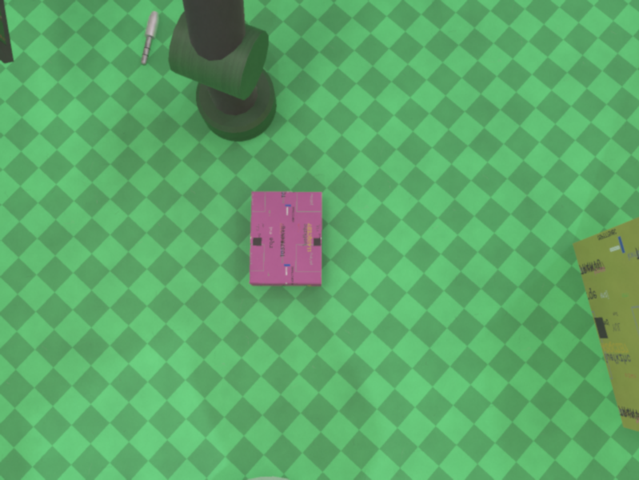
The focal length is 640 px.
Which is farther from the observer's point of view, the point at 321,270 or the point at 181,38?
the point at 321,270

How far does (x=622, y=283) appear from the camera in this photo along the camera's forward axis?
1.741ft

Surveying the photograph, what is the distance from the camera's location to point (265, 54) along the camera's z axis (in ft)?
1.754

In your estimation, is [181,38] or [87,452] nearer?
[181,38]

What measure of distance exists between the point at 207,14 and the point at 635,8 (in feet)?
1.505

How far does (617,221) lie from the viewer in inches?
24.30

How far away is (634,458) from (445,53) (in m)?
0.426

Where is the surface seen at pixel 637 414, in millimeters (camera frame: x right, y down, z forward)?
(276, 152, 554)

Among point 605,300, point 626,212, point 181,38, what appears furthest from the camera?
point 626,212

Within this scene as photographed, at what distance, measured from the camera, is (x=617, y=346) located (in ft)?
1.849

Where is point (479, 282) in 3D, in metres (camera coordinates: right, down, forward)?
(0.153, 0.040, 0.609)

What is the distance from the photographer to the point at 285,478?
57.6cm

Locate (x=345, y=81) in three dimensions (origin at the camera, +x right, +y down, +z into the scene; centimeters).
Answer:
(2.6, -16.0, 64.2)

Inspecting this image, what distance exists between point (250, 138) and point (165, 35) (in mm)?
144

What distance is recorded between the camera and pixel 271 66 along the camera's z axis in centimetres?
64.5

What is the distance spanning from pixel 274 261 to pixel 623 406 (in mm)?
342

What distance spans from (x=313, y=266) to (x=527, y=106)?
0.270 meters

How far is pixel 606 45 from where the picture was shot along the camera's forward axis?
646 millimetres

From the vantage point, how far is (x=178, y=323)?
60.5 cm

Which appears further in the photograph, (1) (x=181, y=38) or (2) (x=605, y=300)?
(2) (x=605, y=300)

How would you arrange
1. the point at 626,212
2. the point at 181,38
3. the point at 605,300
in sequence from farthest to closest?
the point at 626,212
the point at 605,300
the point at 181,38

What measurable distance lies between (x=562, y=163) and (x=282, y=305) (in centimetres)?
30.7

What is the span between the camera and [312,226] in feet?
1.943
